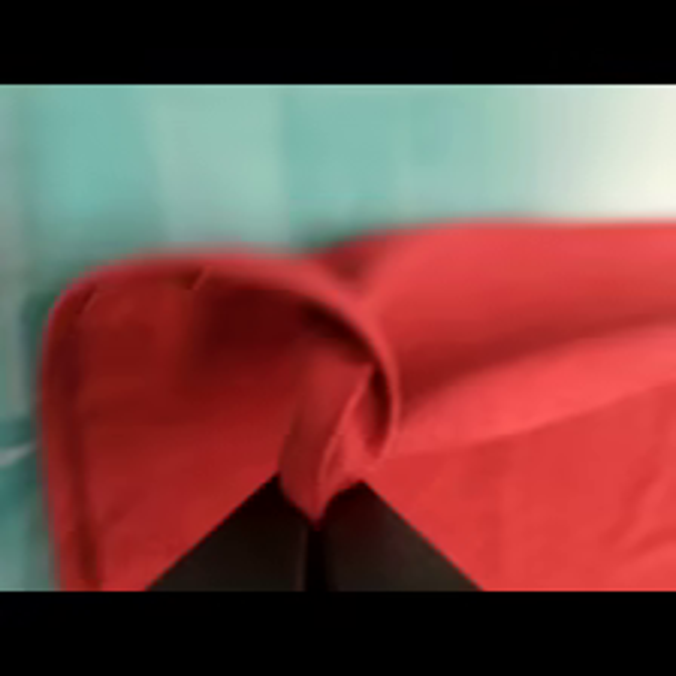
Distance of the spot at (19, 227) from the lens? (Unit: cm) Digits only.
22.3
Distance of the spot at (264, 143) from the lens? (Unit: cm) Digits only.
26.2
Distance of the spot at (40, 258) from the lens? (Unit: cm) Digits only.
22.5
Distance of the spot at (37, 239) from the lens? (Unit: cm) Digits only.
22.5
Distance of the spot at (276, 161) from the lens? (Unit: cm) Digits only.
26.4
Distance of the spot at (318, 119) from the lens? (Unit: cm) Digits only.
27.2
